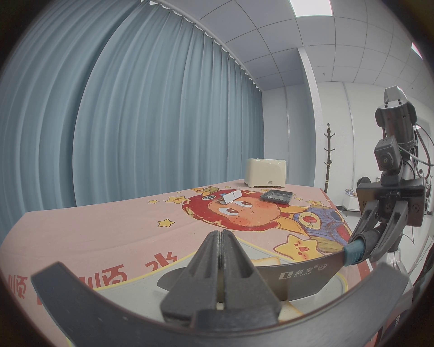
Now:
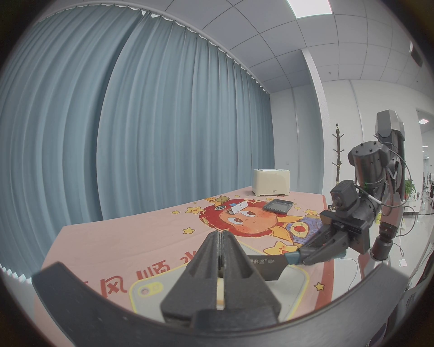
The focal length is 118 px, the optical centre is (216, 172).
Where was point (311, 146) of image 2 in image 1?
[301, 145]
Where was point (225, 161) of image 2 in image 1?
[214, 154]
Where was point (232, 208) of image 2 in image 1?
[224, 197]
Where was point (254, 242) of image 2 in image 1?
[258, 238]
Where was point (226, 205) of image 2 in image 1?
[216, 195]
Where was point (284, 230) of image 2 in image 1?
[292, 221]
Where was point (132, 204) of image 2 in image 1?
[110, 195]
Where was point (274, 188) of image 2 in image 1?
[269, 178]
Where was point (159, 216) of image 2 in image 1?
[131, 205]
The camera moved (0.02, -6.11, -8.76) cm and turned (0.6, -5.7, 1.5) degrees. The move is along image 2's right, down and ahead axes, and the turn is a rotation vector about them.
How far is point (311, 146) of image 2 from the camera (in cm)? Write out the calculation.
Same point in image 1: (301, 145)
Lens distortion: too large to triangulate
Estimated depth ≈ 215.2 cm
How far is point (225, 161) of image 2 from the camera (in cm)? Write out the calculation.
Same point in image 1: (214, 154)
Lens distortion: small
Without the rotation = (214, 154) rotated by (-0.6, 5.7, -1.5) degrees = (225, 155)
Parallax in y = 155 − 161 = -6 px, too small to triangulate
Estimated depth ≈ 148.8 cm
